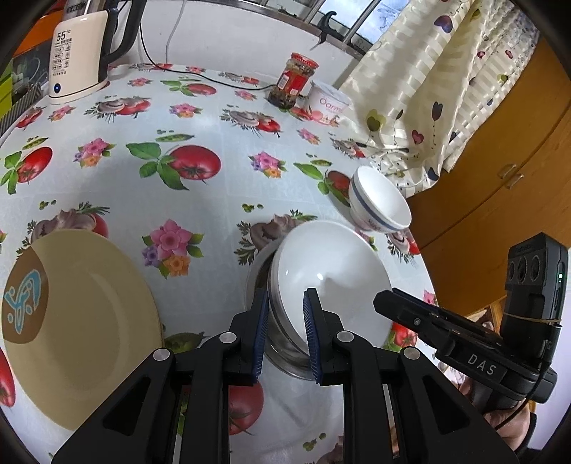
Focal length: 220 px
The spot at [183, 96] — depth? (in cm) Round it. About 31 centimeters
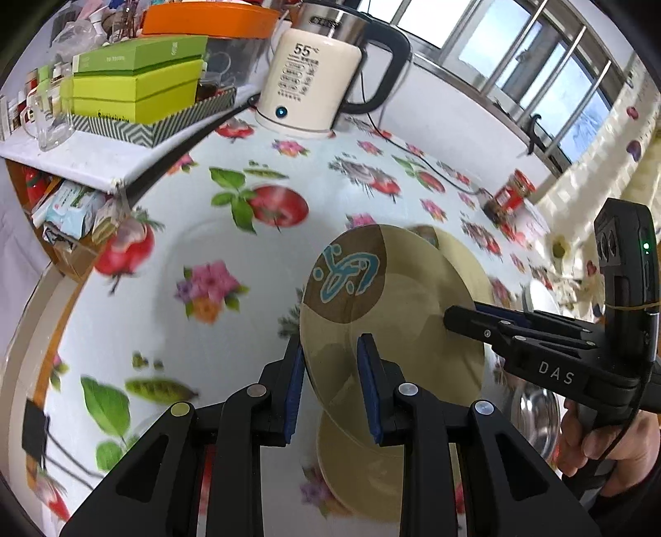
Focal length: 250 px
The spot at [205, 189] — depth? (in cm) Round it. About 24 centimeters
